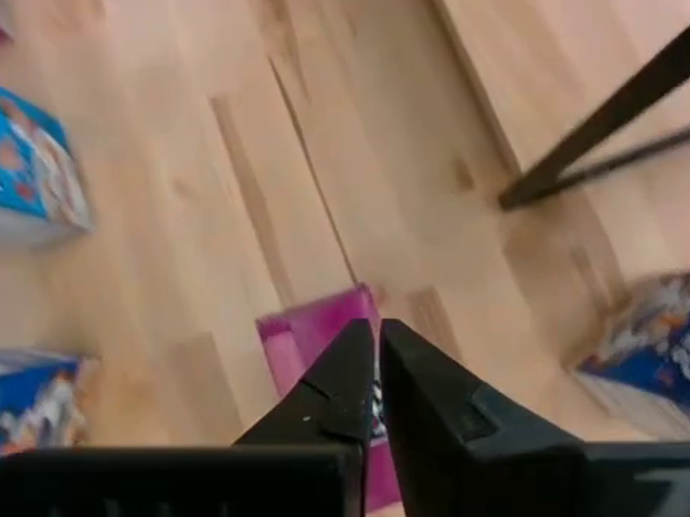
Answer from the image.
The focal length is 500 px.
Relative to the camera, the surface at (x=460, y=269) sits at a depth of 11 inches.
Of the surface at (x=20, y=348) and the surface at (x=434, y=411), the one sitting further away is the surface at (x=20, y=348).
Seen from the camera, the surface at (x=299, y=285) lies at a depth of 11 inches.
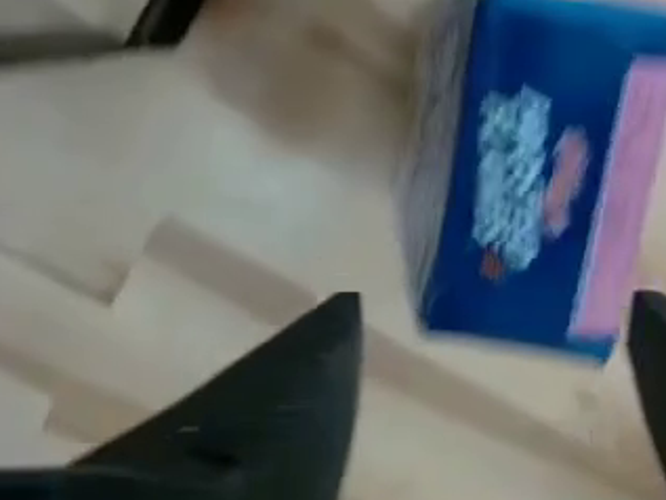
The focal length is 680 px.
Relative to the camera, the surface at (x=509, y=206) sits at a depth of 5 inches.
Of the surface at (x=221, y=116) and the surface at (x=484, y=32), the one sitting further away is the surface at (x=221, y=116).
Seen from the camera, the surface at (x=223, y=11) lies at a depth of 9 inches.
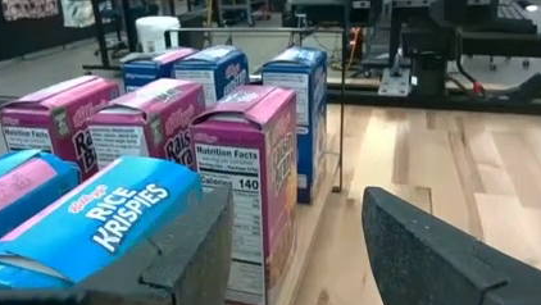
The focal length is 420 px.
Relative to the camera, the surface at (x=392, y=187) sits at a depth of 19 inches.
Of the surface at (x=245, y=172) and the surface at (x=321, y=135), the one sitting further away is the surface at (x=321, y=135).
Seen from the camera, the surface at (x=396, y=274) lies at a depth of 3 inches.
